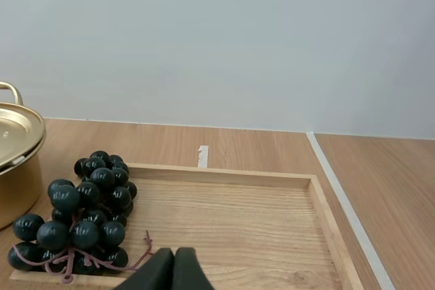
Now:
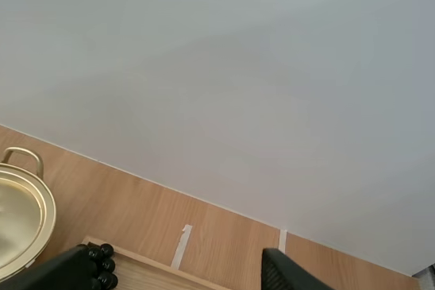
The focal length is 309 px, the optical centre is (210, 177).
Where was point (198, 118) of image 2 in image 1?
[178, 9]
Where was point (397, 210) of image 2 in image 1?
[421, 46]
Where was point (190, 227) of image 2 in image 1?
[206, 147]
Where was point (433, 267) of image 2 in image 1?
out of view
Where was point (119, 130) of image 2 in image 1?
[100, 64]
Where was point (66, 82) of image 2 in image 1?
[30, 20]
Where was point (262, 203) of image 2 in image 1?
[275, 102]
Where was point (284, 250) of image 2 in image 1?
[319, 147]
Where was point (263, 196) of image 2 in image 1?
[273, 92]
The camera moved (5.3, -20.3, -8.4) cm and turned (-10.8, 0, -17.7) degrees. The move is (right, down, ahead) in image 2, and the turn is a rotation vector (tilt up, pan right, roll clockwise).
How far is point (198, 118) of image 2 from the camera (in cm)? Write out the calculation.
Match in image 1: (178, 9)
Lens distortion: small
With the camera's turn undone = (178, 9) rotated by (10.8, 0, 17.7) degrees = (243, -78)
Shift in y = -78 − 118 = -196 px
Pixels from centre = -78 − 177 = -255 px
Depth = (focal length × move down − pixels from centre × move ahead) ÷ shift = (309 × (-20.3) − (-255) × (-8.4)) ÷ (-196) = (-6272.7 − 2142) ÷ (-196) = -8414.7 ÷ (-196) = 42.9 cm
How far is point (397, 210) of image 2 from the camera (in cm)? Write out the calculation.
Match in image 1: (421, 46)
Lens distortion: small
With the camera's turn undone = (421, 46) rotated by (10.8, 0, 17.7) degrees = (480, 52)
Shift in y = 52 − 210 = -158 px
Pixels from centre = 52 − 177 = -125 px
Depth = (focal length × move down − pixels from centre × move ahead) ÷ shift = (309 × (-20.3) − (-125) × (-8.4)) ÷ (-158) = (-6272.7 − 1050) ÷ (-158) = -7322.7 ÷ (-158) = 46.3 cm
